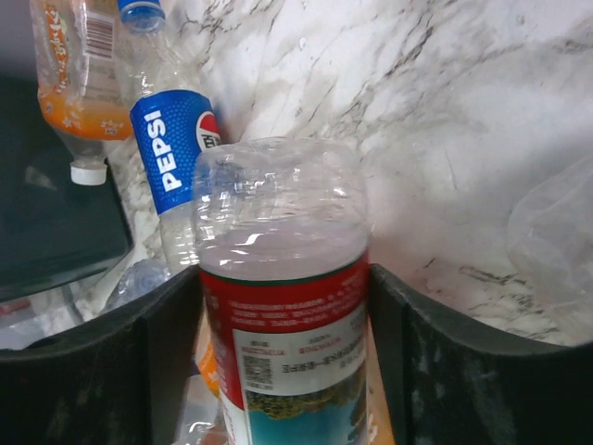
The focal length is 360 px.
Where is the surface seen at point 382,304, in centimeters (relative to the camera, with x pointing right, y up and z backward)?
(2.8, -2.6, -12.1)

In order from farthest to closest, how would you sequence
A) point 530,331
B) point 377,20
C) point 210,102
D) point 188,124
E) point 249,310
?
1. point 210,102
2. point 188,124
3. point 377,20
4. point 530,331
5. point 249,310

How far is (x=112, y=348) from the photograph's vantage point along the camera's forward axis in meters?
0.077

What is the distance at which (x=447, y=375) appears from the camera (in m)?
0.067

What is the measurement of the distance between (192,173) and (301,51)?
10.2cm

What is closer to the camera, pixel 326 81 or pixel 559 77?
pixel 559 77

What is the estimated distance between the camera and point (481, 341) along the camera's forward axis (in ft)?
0.230

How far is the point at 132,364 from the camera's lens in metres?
0.085

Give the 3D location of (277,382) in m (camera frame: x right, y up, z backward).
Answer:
(-0.007, -0.049, -0.113)

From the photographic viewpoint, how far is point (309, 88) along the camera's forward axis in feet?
0.730

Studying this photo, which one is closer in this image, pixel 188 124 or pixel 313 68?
pixel 313 68

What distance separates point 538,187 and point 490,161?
0.89 inches

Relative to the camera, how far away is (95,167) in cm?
35.4

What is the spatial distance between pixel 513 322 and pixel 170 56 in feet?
0.934

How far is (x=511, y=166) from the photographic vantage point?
159mm

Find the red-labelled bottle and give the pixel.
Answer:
(279, 213)

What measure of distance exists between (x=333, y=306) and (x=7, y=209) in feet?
1.137

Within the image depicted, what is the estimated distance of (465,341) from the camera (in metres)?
0.070
